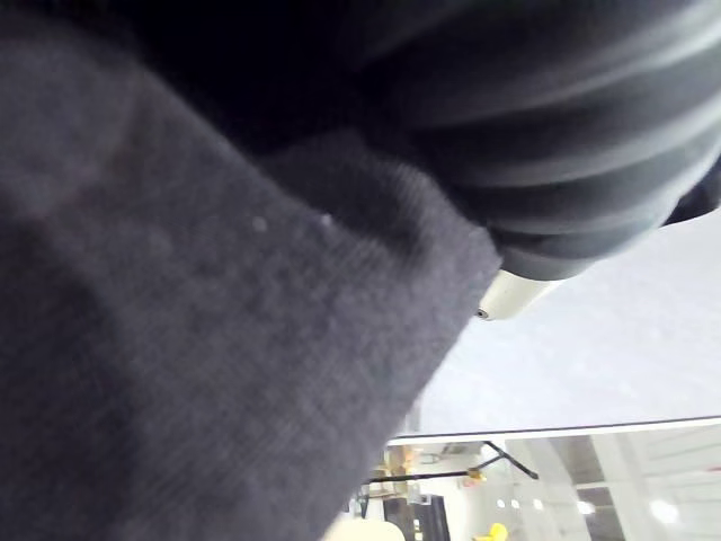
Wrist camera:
In terms of distance to the camera, which is greater: the black garment at pixel (170, 338) or the spot at (634, 357)? -> The spot at (634, 357)
Tell me the distance between the camera and the spot at (564, 163). -> Approx. 2.6 inches
Estimate the camera's range to the spot at (373, 225). -> Approx. 2.8 inches
How far back from the lens is the spot at (564, 169)? -> Approx. 2.6 inches
distance the black garment at pixel (170, 338) and the spot at (564, 169) -> Approx. 3.2 inches
Estimate the true distance between the spot at (273, 174) and the spot at (170, 485). -> Approx. 2.2 inches
Depth to the spot at (233, 445), please. -> Approx. 2.4 inches
